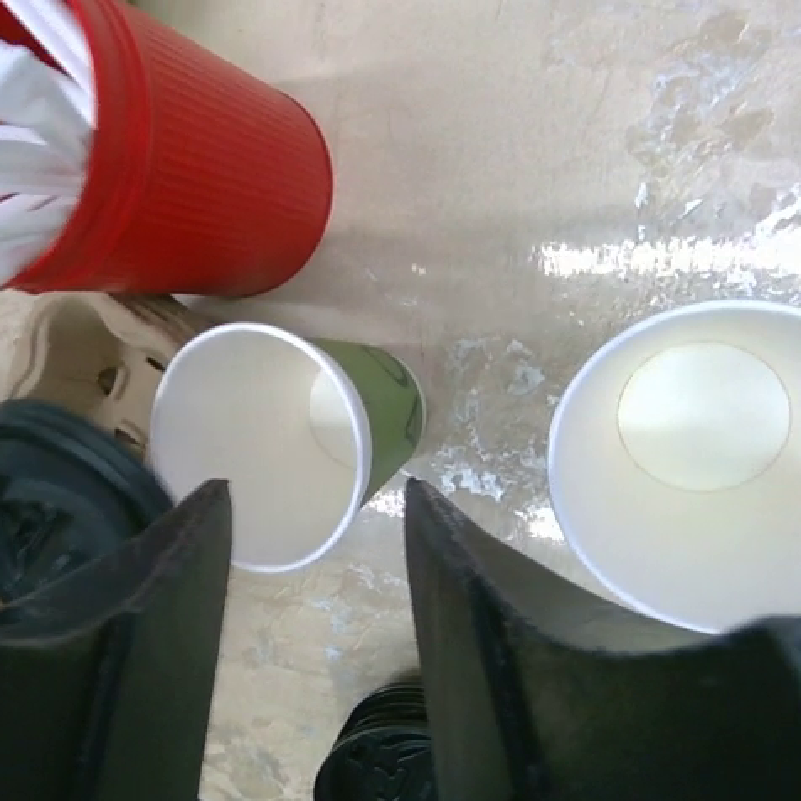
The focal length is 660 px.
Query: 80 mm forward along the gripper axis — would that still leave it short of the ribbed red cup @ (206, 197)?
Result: Yes.
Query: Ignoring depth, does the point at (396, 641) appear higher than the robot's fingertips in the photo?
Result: No.
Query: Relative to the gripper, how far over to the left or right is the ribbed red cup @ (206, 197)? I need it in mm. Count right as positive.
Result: -41
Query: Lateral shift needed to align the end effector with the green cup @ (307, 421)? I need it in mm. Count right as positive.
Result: -7
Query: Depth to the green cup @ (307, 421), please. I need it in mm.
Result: 340
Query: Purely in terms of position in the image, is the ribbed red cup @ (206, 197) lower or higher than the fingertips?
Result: Higher.
